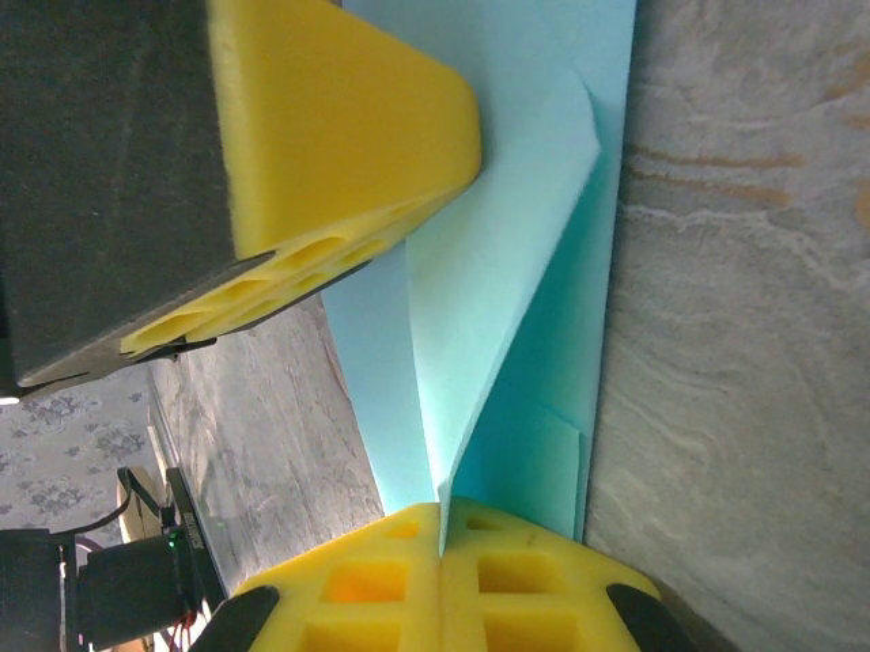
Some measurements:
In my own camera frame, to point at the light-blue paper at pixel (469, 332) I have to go up.
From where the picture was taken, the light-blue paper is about four inches away.
